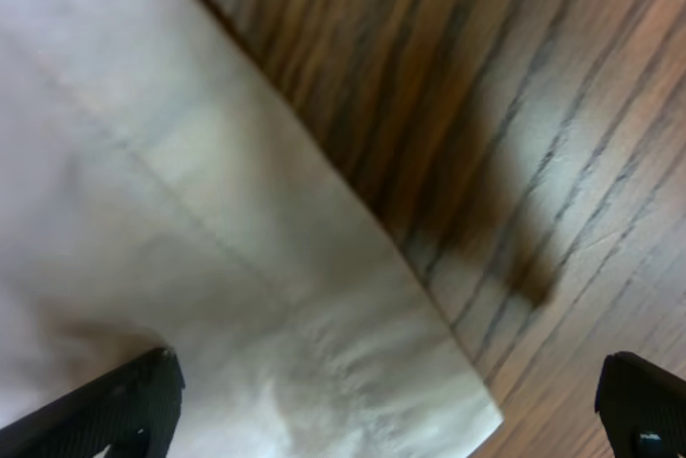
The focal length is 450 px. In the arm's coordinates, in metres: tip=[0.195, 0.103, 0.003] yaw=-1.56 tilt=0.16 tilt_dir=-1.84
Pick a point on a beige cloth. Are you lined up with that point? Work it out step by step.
Beige cloth: pixel (160, 220)
Where the gripper would land: (381, 337)
Error right in the image ≈ -0.042 m
Error up in the image ≈ 0.033 m
Image right, in the arm's axes = (cos(yaw), sin(yaw)) = (cos(-1.56), sin(-1.56)) = (0.011, -1.000)
Image up, in the arm's axes = (-sin(yaw), cos(yaw)) = (1.000, 0.011)
Move = error right · image right + error up · image up = -0.042 · (0.011, -1.000) + 0.033 · (1.000, 0.011) = (0.033, 0.042) m
New position = tip + move = (0.195, 0.103) + (0.033, 0.042) = (0.228, 0.145) m
Length of the move = √(0.033² + 0.042²) = 0.053 m
Lined up (within 0.02 m)? 0.053 ≥ 0.02, so no
